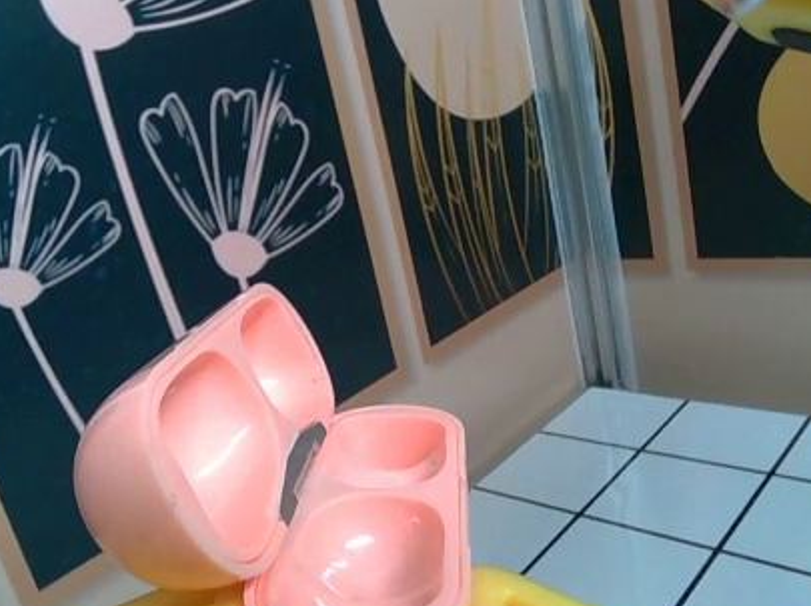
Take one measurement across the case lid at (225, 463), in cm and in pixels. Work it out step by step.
Physical span ≈ 2.2 cm
Edge pixels: (150, 366), (282, 537)
Apparent span = √((282 - 150)² + (537 - 366)²) = 216 px
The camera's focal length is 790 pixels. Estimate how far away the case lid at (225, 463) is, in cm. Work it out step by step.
Distance = focal length × physical span / apparent span = 790 × 2.2 / 216 = 8.0 cm
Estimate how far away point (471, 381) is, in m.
0.700
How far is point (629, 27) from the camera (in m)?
0.694
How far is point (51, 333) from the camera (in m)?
0.438
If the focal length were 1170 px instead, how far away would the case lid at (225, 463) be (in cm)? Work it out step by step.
Distance = focal length × physical span / apparent span = 1170 × 2.2 / 216 = 11.9 cm
